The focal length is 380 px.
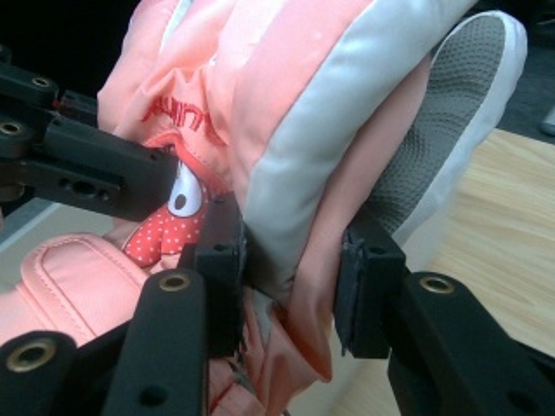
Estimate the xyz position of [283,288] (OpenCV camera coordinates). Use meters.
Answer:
(0.001, 0.019, 0.091)

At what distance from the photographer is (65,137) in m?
0.091

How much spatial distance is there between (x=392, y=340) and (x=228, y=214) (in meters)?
0.043

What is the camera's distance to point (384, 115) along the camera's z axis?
0.246 feet

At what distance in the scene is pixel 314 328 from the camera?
0.091m

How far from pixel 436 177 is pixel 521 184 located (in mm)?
357

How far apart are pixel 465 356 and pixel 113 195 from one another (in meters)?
0.088

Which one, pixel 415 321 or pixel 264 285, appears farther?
pixel 264 285

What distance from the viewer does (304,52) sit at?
0.221ft

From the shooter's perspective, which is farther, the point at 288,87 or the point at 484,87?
the point at 484,87

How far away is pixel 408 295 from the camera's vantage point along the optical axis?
0.070 m

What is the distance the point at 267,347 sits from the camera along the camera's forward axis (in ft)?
0.285

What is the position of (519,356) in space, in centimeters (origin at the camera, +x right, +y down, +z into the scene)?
(3.4, 2.1, 5.6)

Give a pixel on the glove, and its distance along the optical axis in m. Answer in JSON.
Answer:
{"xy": [295, 130], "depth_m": 0.071}

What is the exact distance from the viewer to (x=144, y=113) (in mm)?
106

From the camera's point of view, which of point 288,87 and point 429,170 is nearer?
point 288,87

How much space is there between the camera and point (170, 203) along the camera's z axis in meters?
0.108
